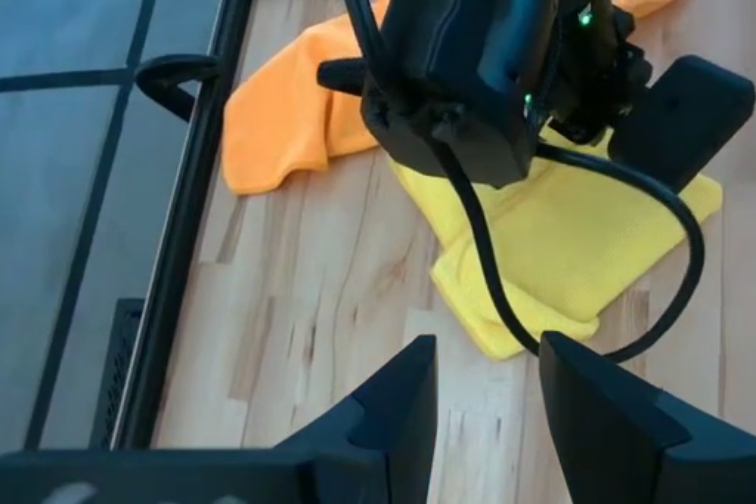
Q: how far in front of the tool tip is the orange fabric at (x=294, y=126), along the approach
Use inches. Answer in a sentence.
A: The along-axis distance from the fingertips to the orange fabric at (x=294, y=126) works out to 13.3 in.
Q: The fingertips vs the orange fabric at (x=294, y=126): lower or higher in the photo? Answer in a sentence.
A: The fingertips are lower in the photo.
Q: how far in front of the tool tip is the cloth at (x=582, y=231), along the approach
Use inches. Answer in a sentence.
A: The along-axis distance from the fingertips to the cloth at (x=582, y=231) works out to 9.4 in.
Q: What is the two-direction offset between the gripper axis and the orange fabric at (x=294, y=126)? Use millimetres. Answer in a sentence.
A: Aligning the claw with the orange fabric at (x=294, y=126) in the gripper frame takes 140 mm left and 32 mm up.
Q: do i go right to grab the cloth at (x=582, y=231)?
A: yes
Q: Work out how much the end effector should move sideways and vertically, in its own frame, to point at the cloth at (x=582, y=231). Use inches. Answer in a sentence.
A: In the tool frame, pointing the fingers straight at the cloth at (x=582, y=231) calls for a shift of 3.6 in right and 1.4 in down.
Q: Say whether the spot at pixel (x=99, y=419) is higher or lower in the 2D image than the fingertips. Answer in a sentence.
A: In the 2D image, the spot at pixel (x=99, y=419) appears lower than the fingertips.
